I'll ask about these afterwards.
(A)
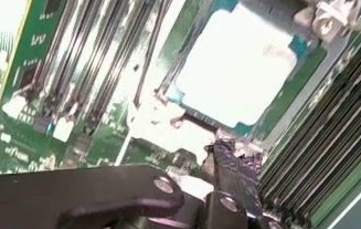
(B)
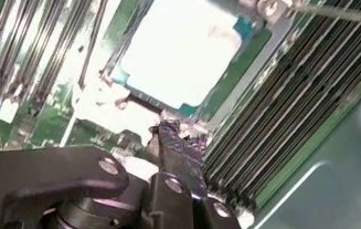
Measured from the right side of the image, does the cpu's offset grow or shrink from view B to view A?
shrink

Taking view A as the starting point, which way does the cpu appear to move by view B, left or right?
left

